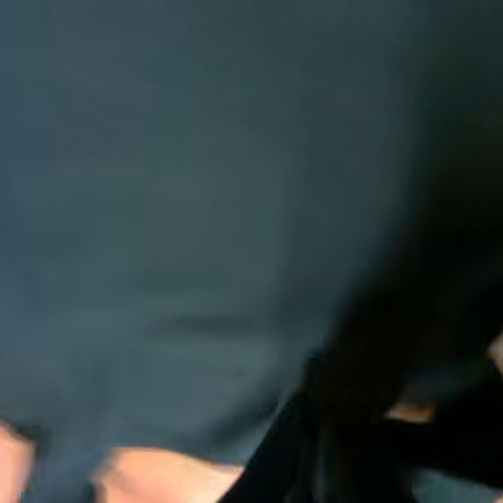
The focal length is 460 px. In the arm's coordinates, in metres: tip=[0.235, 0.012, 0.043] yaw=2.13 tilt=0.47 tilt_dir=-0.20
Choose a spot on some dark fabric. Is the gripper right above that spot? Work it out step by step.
Dark fabric: at (157, 183)
Going straight down, the gripper lands at: (381, 249)
Offset right in the picture ≈ -0.075 m
Offset up in the picture ≈ 0.005 m
Picture right, in the arm's axes = (cos(yaw), sin(yaw)) = (cos(2.13), sin(2.13)) = (-0.531, 0.848)
Picture up, in the arm's axes = (-sin(yaw), cos(yaw)) = (-0.848, -0.531)
Move = offset right · picture right + offset up · picture up = -0.075 · (-0.531, 0.848) + 0.005 · (-0.848, -0.531) = (0.036, -0.066) m
Target = tip + move = (0.235, 0.012) + (0.036, -0.066) = (0.271, -0.054) m
Length of the move = √(0.036² + (-0.066)²) = 0.075 m
Lined up (within 0.02 m)? 0.075 ≥ 0.02, so no
